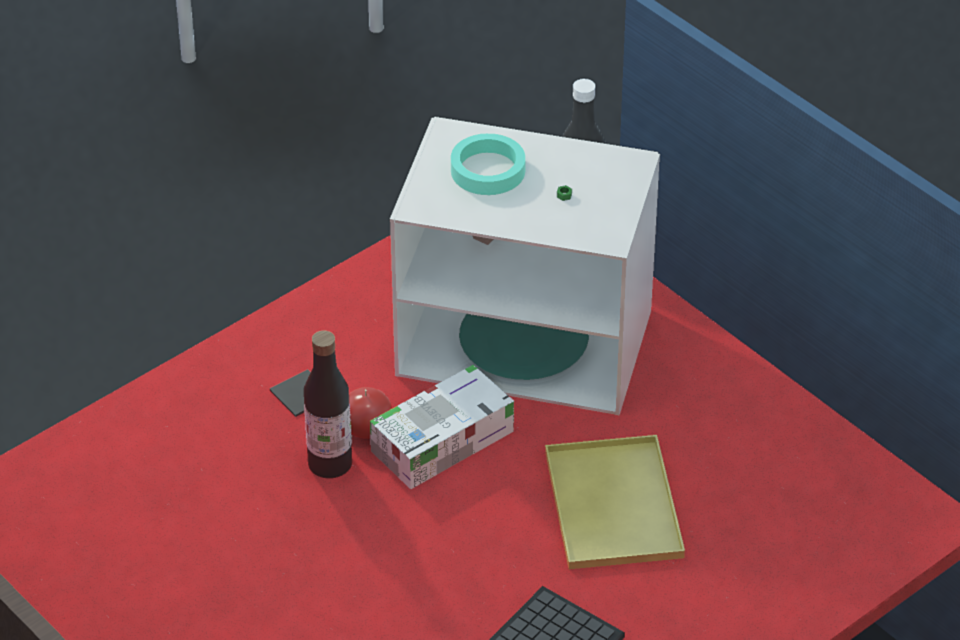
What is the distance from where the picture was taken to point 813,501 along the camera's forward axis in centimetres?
375.1

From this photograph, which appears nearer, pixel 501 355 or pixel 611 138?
pixel 501 355

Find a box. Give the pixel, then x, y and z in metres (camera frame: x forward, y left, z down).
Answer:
(442, 426), at (3.770, 0.050, 0.142)

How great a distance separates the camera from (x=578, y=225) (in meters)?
3.717

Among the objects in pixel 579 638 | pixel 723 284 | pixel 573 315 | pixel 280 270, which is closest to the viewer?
pixel 579 638

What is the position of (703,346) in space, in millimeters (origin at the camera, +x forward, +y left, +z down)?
(3968, -314, 37)

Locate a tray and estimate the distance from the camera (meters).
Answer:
[613, 502], 3.746 meters

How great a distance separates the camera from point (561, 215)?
373.1 centimetres

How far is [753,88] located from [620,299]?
463 millimetres

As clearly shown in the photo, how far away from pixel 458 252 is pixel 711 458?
1.476ft

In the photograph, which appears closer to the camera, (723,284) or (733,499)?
(733,499)

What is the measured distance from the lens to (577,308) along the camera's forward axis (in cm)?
380.9

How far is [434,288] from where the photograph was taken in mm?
3838

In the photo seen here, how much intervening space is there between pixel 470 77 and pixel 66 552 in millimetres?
2059

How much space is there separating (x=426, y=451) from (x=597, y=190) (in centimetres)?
41.6

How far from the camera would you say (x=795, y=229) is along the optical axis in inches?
164.52

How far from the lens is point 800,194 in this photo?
13.547 ft

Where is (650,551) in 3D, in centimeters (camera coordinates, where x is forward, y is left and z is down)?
(368.3, -22.3, 30.2)

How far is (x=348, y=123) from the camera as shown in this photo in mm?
5418
